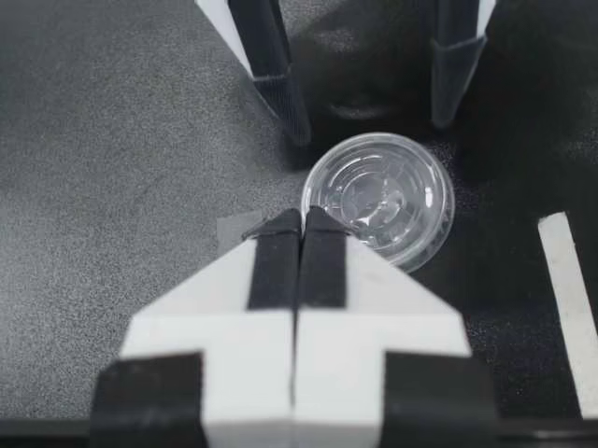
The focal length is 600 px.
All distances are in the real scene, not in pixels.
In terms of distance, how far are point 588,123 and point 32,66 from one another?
24.8 centimetres

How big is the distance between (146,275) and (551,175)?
152mm

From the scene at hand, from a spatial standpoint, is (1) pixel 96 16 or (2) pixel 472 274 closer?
(2) pixel 472 274

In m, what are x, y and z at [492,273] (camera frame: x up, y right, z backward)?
(-0.013, 0.064, -0.194)

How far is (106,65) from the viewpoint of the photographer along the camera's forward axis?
27.6 centimetres

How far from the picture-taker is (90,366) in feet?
0.74

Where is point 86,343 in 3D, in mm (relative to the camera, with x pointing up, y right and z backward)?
(-43, -81, -230)

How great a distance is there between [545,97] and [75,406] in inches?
8.06

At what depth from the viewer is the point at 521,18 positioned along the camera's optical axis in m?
0.22

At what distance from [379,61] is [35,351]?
178 mm

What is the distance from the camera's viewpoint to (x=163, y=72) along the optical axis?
10.41 inches

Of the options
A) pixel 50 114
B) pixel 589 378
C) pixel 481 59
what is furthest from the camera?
pixel 50 114

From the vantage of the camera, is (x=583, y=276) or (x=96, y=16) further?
(x=96, y=16)

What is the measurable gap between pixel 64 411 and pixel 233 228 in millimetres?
93

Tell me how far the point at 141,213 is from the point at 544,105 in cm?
15.8

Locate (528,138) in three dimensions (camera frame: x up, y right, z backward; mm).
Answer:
(33, 80, -206)

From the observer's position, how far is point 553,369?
18.0 cm

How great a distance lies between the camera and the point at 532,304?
7.38 inches

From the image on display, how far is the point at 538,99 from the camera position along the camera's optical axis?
0.21 metres

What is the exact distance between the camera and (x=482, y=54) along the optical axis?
0.22 m

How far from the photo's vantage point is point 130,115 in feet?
0.86

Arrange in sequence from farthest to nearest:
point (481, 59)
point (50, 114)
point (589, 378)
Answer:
point (50, 114)
point (481, 59)
point (589, 378)
